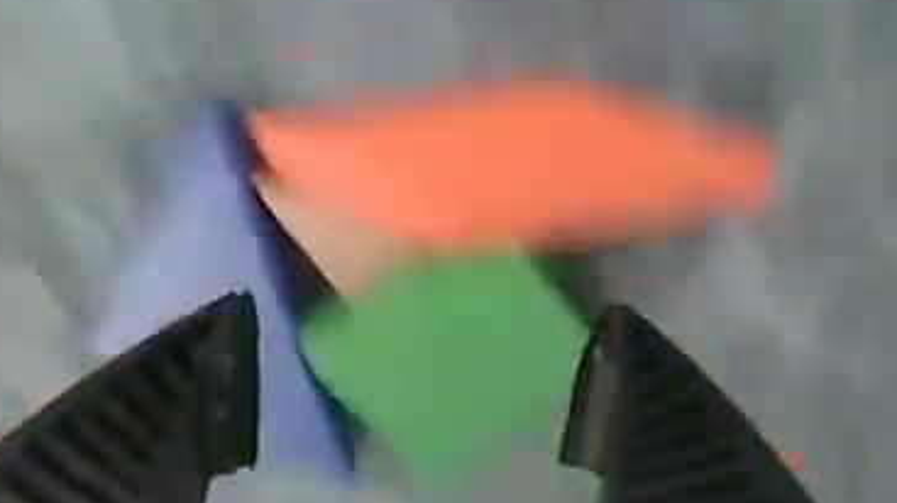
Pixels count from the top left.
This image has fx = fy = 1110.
[request] Using depth, how far is the green square at [443, 360] from the orange parallelogram at [512, 159], in mm? Return JSON.
[reply] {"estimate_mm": 32}
[request] the depth at the orange parallelogram at [512, 159], in mm? Return JSON.
[reply] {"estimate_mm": 159}
[request] Work out how long the orange parallelogram at [512, 159] is. Give it in mm. Return JSON.
[reply] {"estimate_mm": 72}
